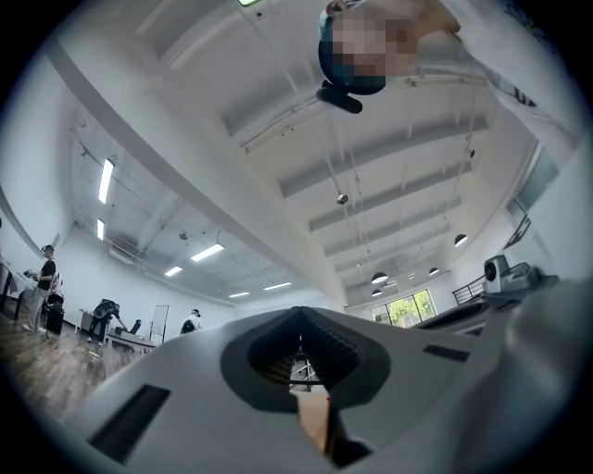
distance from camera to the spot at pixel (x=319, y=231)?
4147 millimetres
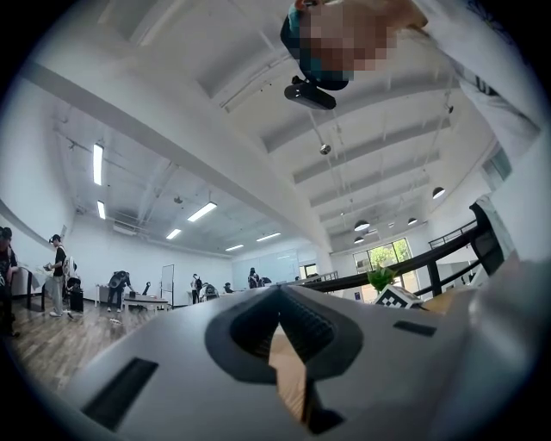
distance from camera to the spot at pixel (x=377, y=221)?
5943 millimetres
